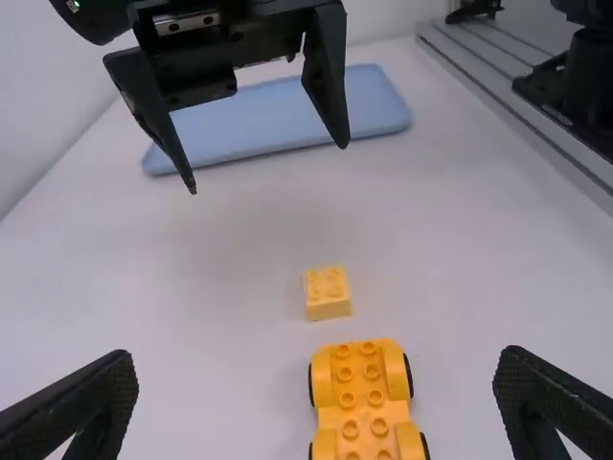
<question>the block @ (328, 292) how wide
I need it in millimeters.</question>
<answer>~34 millimeters.</answer>
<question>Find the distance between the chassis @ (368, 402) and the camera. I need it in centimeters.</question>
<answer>~21.1 centimeters.</answer>
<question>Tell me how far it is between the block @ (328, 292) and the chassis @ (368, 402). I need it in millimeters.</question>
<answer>~91 millimeters.</answer>
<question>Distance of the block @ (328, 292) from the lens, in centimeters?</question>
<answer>~28.3 centimeters.</answer>
